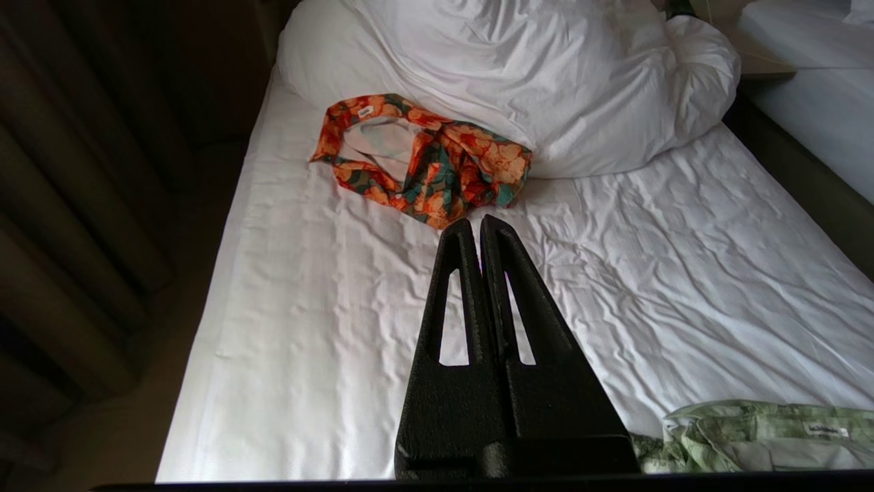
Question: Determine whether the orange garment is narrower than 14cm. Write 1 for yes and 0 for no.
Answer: 0

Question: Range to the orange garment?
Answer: about 81.9cm

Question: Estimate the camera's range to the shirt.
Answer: about 56.7cm

